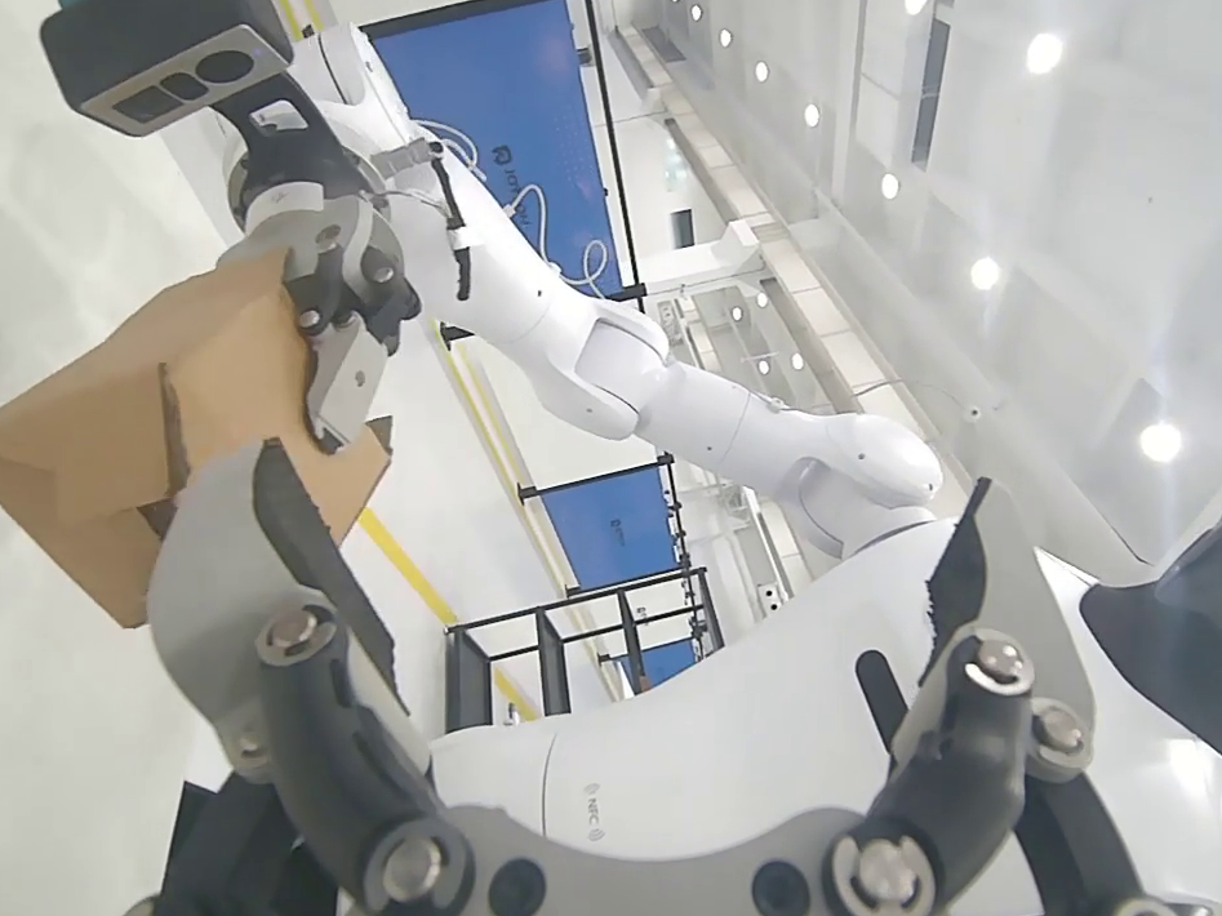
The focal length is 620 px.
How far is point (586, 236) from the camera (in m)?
3.094
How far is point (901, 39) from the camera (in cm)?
484.0
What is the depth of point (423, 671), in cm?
216.0
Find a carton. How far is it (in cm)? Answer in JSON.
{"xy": [102, 435], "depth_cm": 16.4}
